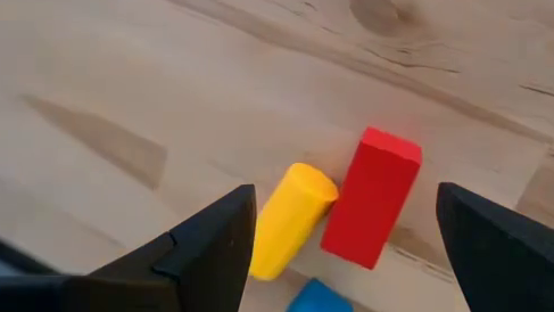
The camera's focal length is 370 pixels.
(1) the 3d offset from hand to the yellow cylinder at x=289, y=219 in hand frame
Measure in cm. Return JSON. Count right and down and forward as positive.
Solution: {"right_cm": -2.3, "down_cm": 4.9, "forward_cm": 6.4}
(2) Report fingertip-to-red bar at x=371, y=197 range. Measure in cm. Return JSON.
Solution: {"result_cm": 6.6}
